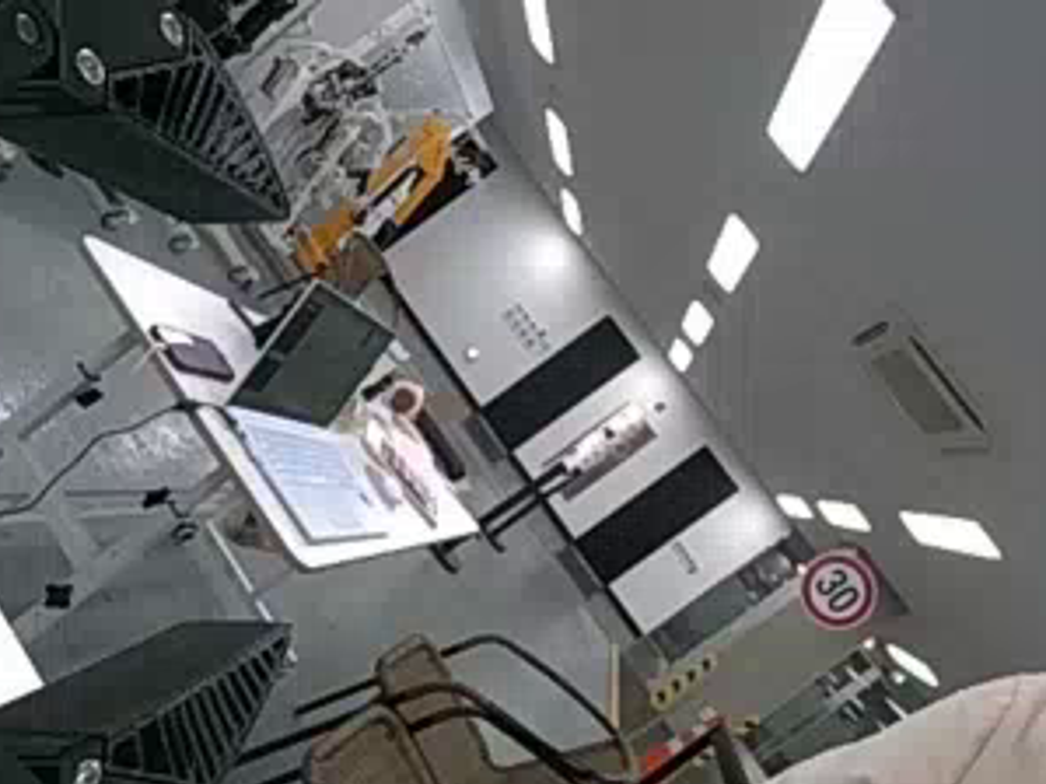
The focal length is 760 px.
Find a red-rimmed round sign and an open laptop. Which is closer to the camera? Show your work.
Red-rimmed round sign: pixel (837, 589), depth ~ 458.3 cm
Open laptop: pixel (316, 351), depth ~ 122.9 cm
Comparison: 122.9 < 458.3
Closer: open laptop
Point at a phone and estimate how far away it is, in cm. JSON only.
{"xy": [194, 351], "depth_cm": 114.5}
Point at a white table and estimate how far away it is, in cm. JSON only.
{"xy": [393, 540], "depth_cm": 141.9}
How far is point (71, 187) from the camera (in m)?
3.127
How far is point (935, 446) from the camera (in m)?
4.365
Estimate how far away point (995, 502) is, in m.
4.256
